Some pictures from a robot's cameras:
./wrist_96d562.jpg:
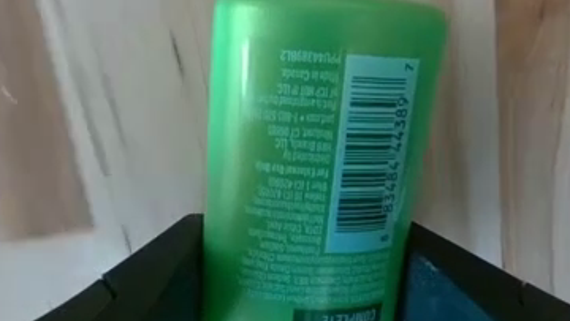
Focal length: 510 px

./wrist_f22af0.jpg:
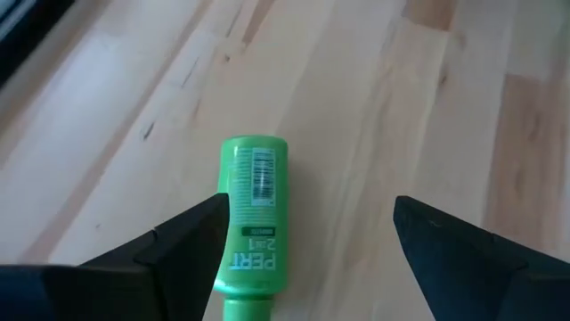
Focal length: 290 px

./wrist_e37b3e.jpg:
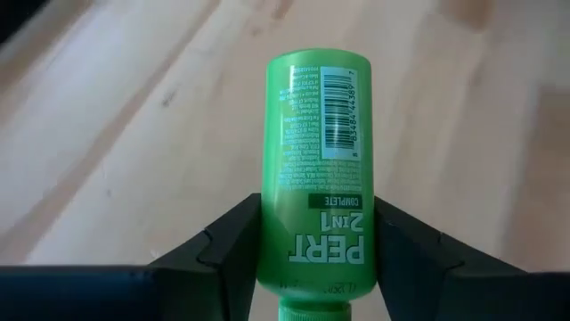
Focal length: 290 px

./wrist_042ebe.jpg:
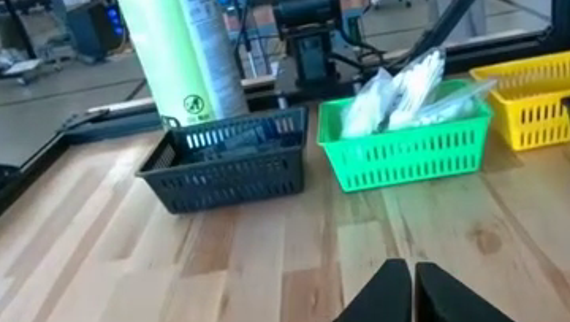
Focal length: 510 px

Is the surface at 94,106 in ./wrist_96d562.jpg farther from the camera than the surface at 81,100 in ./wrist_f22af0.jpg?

no

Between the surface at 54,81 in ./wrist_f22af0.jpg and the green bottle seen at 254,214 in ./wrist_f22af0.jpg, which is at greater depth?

the surface at 54,81 in ./wrist_f22af0.jpg

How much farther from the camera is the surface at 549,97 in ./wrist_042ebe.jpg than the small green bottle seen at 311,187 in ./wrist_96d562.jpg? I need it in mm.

352 mm

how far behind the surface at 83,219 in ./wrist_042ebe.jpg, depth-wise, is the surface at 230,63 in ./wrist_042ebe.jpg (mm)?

107 mm

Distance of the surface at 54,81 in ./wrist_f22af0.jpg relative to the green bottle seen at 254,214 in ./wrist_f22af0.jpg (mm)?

168 mm

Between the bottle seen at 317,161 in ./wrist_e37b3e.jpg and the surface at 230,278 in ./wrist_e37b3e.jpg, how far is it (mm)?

40 mm

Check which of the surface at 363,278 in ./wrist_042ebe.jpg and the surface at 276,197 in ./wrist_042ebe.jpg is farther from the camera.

the surface at 276,197 in ./wrist_042ebe.jpg

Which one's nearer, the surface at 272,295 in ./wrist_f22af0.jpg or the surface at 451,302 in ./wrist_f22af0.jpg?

the surface at 451,302 in ./wrist_f22af0.jpg

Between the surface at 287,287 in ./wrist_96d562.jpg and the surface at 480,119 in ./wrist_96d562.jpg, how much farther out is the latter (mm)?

29 mm

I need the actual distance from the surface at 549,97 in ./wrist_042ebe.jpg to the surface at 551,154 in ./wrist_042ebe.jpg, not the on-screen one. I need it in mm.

53 mm

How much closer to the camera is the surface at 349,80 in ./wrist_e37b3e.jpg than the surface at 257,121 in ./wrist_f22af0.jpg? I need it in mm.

94 mm

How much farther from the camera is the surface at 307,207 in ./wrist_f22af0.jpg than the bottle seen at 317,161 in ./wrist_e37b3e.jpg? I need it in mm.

83 mm

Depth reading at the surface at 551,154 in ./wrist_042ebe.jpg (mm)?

444 mm

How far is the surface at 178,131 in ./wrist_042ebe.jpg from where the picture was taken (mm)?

578 mm

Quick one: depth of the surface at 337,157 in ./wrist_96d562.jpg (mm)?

80 mm

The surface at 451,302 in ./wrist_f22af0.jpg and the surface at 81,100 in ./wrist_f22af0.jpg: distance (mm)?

224 mm

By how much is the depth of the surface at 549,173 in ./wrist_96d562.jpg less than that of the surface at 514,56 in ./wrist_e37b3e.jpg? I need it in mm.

79 mm

